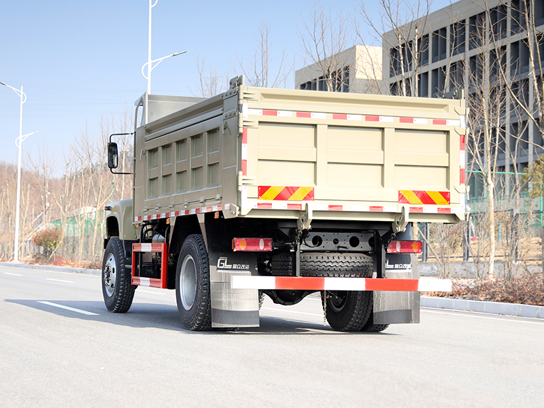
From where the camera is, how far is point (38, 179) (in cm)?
5124

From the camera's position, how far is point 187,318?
9.62 metres

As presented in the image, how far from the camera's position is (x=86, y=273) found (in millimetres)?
32698

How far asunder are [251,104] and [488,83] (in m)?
13.3

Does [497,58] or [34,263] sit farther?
[34,263]

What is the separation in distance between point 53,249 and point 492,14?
96.6 ft

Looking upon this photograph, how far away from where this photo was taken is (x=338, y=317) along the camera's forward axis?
405 inches

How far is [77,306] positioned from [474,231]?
10.8 meters

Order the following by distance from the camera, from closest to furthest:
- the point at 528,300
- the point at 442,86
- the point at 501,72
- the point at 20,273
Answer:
the point at 528,300 < the point at 501,72 < the point at 20,273 < the point at 442,86

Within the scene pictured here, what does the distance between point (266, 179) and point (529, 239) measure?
36.3 ft

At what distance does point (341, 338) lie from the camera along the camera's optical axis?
30.0 feet

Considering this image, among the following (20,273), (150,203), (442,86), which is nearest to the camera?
(150,203)

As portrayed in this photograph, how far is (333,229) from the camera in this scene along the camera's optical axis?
29.9 ft

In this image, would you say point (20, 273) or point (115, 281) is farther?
point (20, 273)

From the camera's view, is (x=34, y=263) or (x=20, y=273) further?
(x=34, y=263)

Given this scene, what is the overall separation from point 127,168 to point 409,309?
38.4 metres

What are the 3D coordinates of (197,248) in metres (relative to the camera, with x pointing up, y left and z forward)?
(-0.58, 0.97, 9.41)

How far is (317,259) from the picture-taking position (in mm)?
8933

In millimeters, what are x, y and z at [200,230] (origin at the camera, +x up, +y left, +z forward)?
(-353, 959, 9750)

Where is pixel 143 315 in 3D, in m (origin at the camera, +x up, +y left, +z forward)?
(-1.86, 2.13, 11.98)

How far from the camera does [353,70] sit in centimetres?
2452

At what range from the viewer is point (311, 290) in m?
9.92

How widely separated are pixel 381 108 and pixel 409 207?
4.11ft
